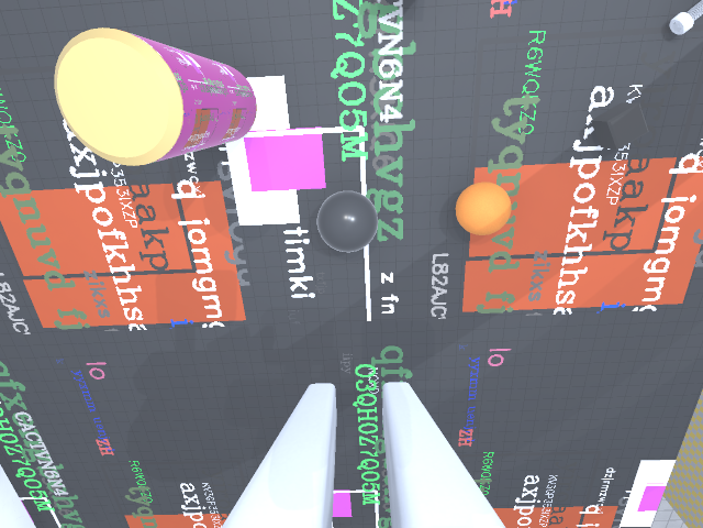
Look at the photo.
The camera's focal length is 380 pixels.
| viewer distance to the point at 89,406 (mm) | 391 |
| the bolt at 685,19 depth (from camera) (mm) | 243 |
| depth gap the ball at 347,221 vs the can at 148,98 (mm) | 110 |
